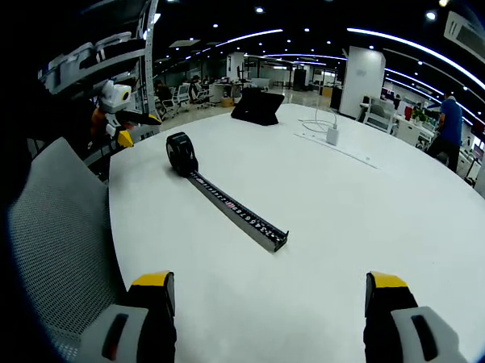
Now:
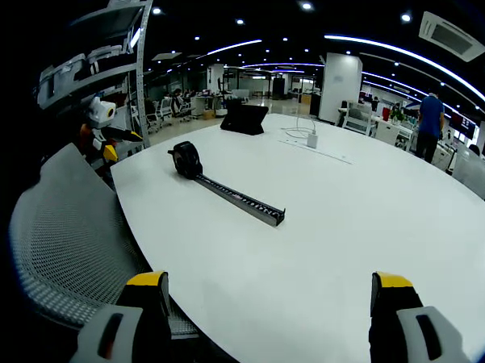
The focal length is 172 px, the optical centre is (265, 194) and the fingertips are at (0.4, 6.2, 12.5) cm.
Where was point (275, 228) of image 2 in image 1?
[272, 254]
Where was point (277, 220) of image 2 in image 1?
[276, 245]
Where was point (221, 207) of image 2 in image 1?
[212, 216]
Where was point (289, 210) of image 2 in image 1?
[293, 232]
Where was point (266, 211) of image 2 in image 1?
[264, 231]
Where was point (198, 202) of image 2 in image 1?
[188, 206]
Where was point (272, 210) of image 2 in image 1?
[272, 229]
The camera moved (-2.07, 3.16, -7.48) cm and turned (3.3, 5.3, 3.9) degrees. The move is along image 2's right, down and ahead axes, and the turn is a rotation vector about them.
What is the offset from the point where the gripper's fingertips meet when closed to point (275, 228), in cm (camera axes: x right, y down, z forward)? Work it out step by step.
Same point in image 1: (272, 254)
Lens distortion: small
Corrected for the turn = (272, 254) rotated by (-3.3, -5.3, -3.9) degrees = (261, 265)
Disparity in y = 265 − 228 = 37 px
Pixels from centre = 265 − 194 = 71 px
Depth = (focal length × move down − pixels from centre × move ahead) ÷ disparity = (172 × 3.16 − 71 × (-7.48)) ÷ 37 = (543.52 − (-531.08)) ÷ 37 = 1074.6 ÷ 37 = 29.0 cm
Right of the camera = (x − centre x) × depth ÷ focal length = (275 − 265) × 29.0 ÷ 172 = 1.7 cm
Down from the camera = (y − centre y) × depth ÷ focal length = (228 − 194) × 29.0 ÷ 172 = 5.7 cm
Offset = (right, down, depth) − fingertips = (1.7, 5.7, 29.0) − (0.4, 6.2, 12.5) = (1.3, -0.5, 16.5) cm
Between the fingers? no
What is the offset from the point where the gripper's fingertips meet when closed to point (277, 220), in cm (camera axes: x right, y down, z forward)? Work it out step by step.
Same point in image 1: (276, 245)
Lens distortion: small
Corrected for the turn = (276, 245) rotated by (-3.3, -5.3, -3.9) degrees = (264, 255)
Disparity in y = 255 − 220 = 35 px
Pixels from centre = 255 − 194 = 61 px
Depth = (focal length × move down − pixels from centre × move ahead) ÷ disparity = (172 × 3.16 − 61 × (-7.48)) ÷ 35 = (543.52 − (-456.28)) ÷ 35 = 999.8 ÷ 35 = 28.6 cm
Right of the camera = (x − centre x) × depth ÷ focal length = (277 − 265) × 28.6 ÷ 172 = 2.0 cm
Down from the camera = (y − centre y) × depth ÷ focal length = (220 − 194) × 28.6 ÷ 172 = 4.3 cm
Offset = (right, down, depth) − fingertips = (2.0, 4.3, 28.6) − (0.4, 6.2, 12.5) = (1.6, -1.9, 16.1) cm
Between the fingers? no
